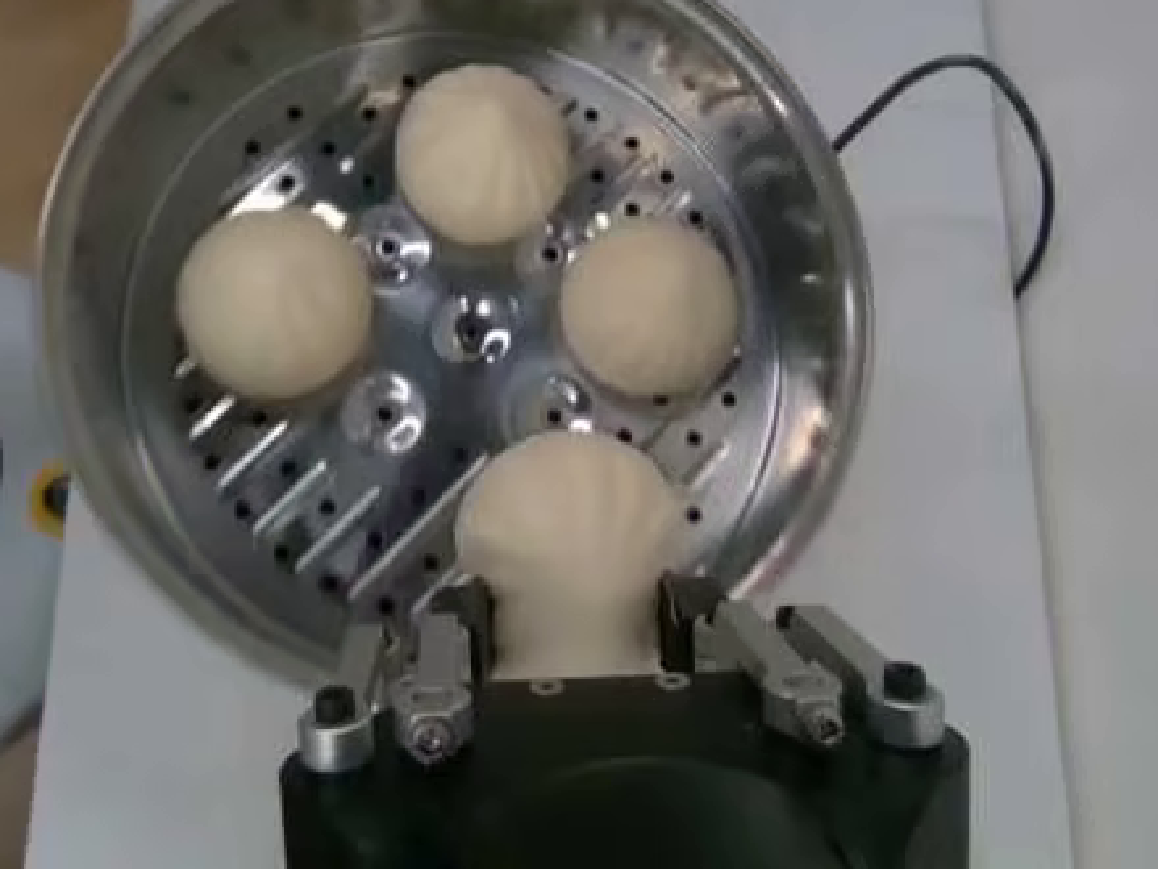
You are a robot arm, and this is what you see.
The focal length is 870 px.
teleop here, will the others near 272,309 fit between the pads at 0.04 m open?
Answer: No.
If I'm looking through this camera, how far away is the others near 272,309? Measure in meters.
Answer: 0.323 m.
